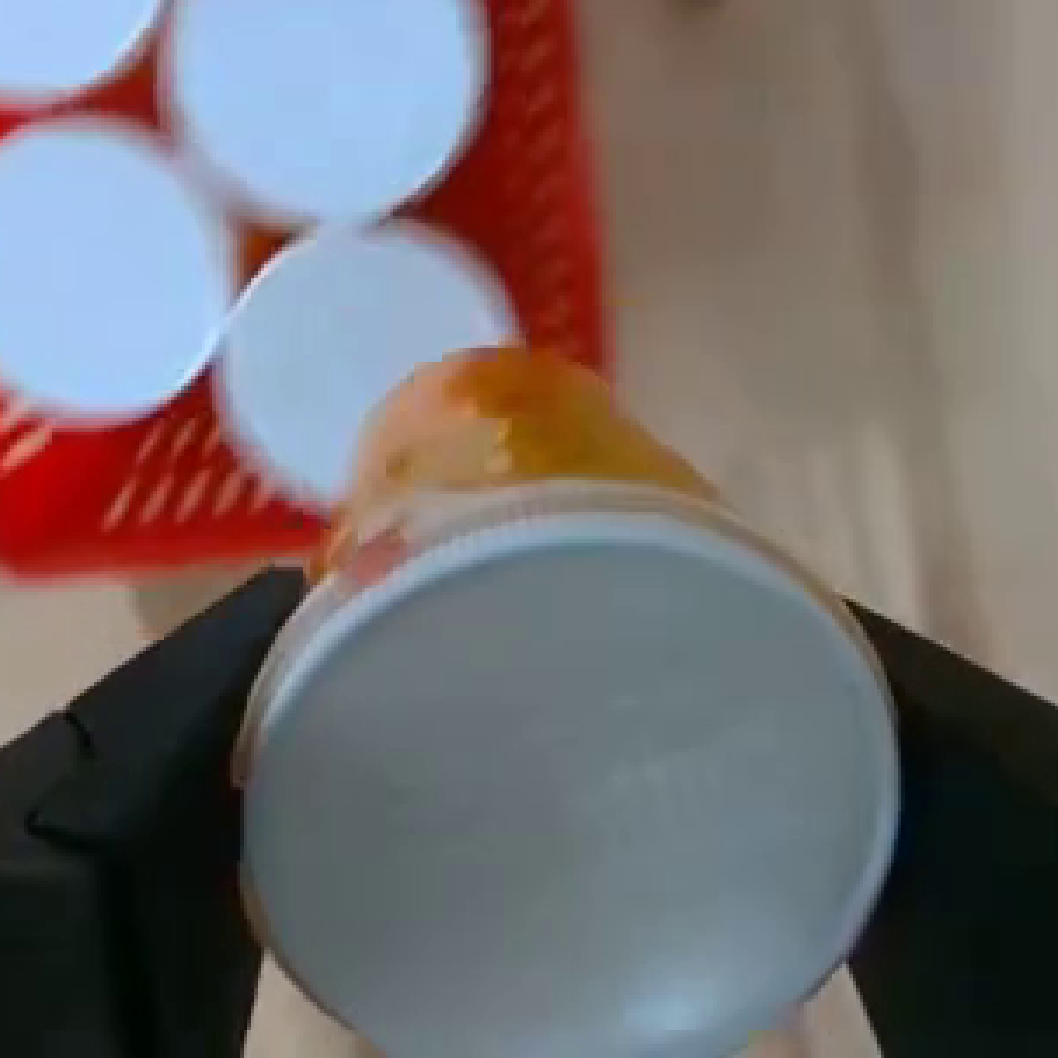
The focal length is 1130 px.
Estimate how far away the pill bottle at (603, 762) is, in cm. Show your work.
Real size ≈ 4.4 cm
Edge pixels: (285, 626), (880, 881)
Size in pixels = √((880 - 285)² + (881 - 626)²) = 647 px
Depth = focal length · real size / size in pixels = 1130 · 4.4 / 647 = 7.7 cm
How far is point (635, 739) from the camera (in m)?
0.07
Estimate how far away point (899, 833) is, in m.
0.08
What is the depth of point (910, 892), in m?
0.08
